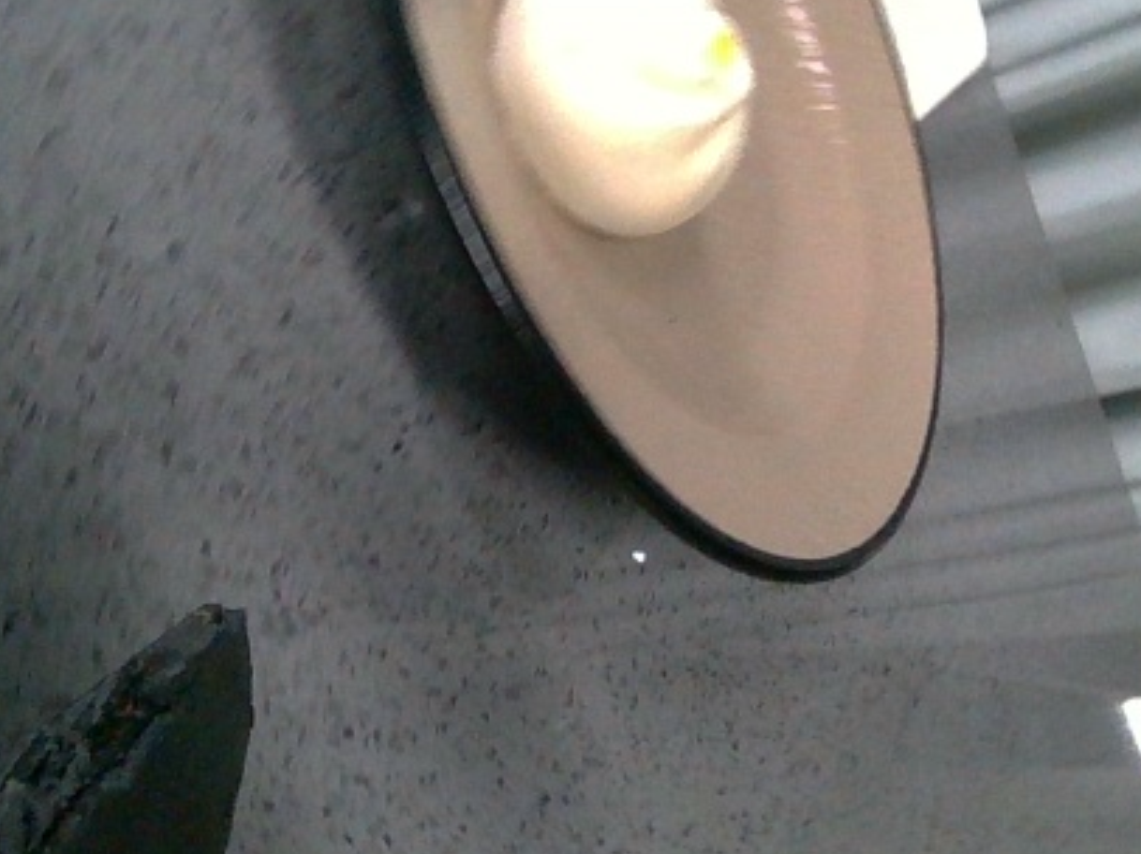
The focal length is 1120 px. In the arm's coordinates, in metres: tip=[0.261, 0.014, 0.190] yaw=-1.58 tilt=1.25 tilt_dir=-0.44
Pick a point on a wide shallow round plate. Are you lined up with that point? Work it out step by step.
Wide shallow round plate: pixel (751, 349)
Going straight down, the gripper lands at: (102, 759)
Offset right in the picture ≈ 0.124 m
Offset up in the picture ≈ 0.113 m
Picture right, in the arm's axes = (cos(yaw), sin(yaw)) = (cos(-1.58), sin(-1.58)) = (-0.009, -1.000)
Picture up, in the arm's axes = (-sin(yaw), cos(yaw)) = (1.000, -0.009)
Move = offset right × picture right + offset up × picture up = 0.124 × (-0.009, -1.000) + 0.113 × (1.000, -0.009) = (0.112, -0.125) m
Target = tip + move = (0.261, 0.014) + (0.112, -0.125) = (0.373, -0.111) m
Length of the move = √(0.112² + (-0.125)²) = 0.168 m
Lined up (within 0.02 m)? 0.168 ≥ 0.02, so no
